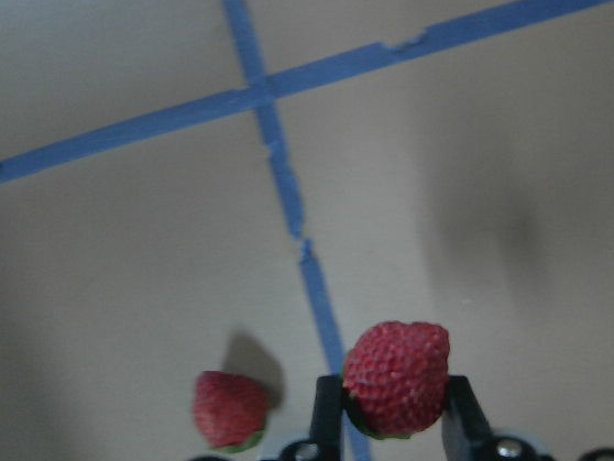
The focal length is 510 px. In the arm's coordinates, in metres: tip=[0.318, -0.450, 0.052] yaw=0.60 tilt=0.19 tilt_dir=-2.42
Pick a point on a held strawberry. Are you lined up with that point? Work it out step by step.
Held strawberry: pixel (396, 376)
Spot straight below the gripper: (392, 407)
Error right in the picture ≈ 0.004 m
Error up in the picture ≈ 0.020 m
Picture right, in the arm's axes = (cos(yaw), sin(yaw)) = (cos(0.60), sin(0.60)) = (0.825, 0.565)
Picture up, in the arm's axes = (-sin(yaw), cos(yaw)) = (-0.565, 0.825)
Move = error right · picture right + error up · picture up = 0.004 · (0.825, 0.565) + 0.020 · (-0.565, 0.825) = (-0.008, 0.019) m
Goal = tip + move = (0.318, -0.450) + (-0.008, 0.019) = (0.310, -0.431) m
Distance to move = √((-0.008)² + 0.019²) = 0.021 m
Lined up (within 0.02 m)? 0.021 ≥ 0.02, so no
